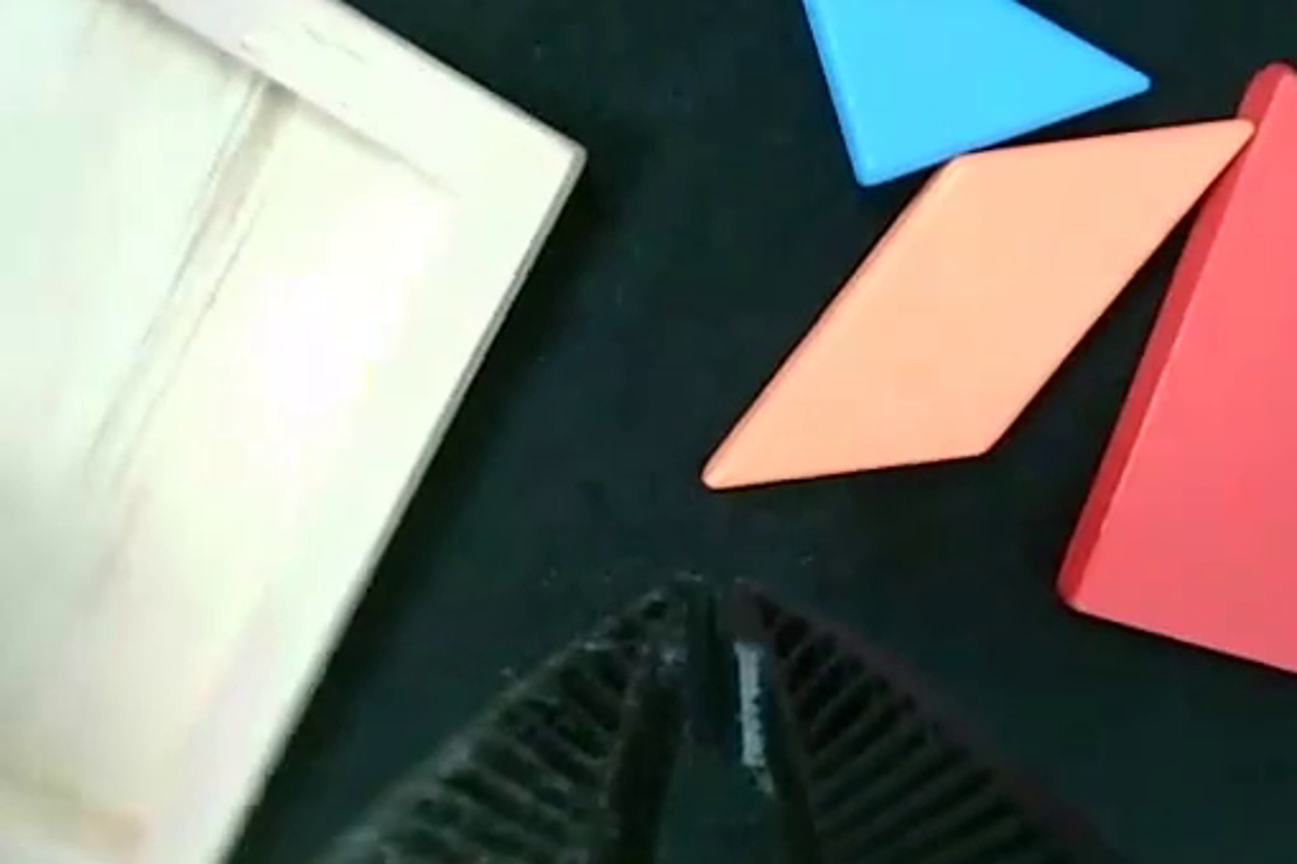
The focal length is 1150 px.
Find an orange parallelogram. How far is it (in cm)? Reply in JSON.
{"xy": [984, 299], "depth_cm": 14.1}
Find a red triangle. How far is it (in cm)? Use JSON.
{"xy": [1285, 426], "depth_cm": 14.9}
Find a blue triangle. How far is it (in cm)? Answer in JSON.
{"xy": [933, 49], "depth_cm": 13.5}
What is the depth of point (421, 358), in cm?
14.3
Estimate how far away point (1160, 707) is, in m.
0.161
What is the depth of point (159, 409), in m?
0.143
